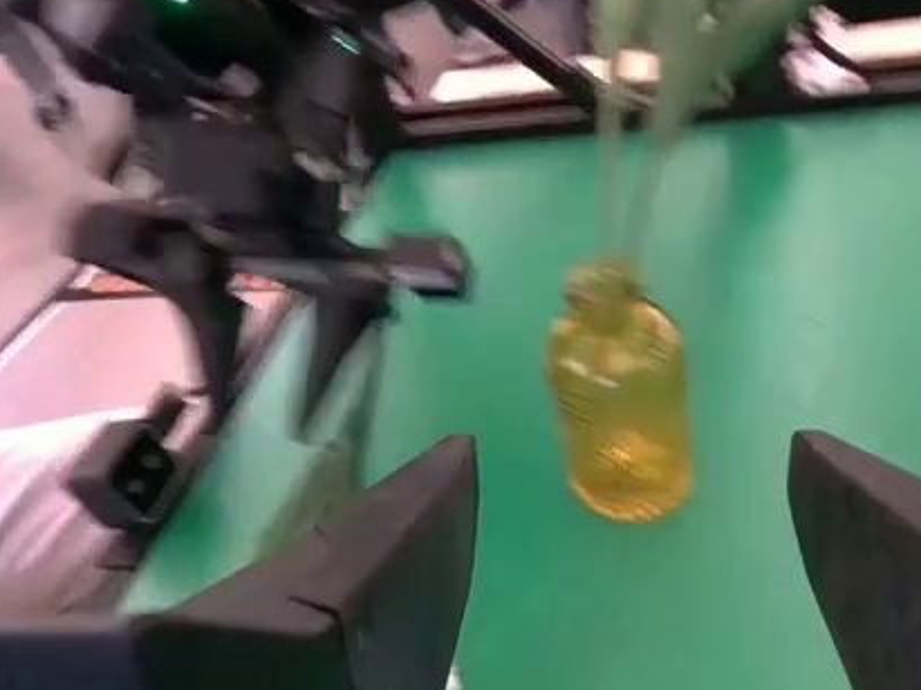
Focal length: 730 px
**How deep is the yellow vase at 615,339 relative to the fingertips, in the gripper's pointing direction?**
19.5 centimetres

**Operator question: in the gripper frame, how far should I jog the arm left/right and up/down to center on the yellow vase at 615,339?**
right 1.3 centimetres, down 4.7 centimetres

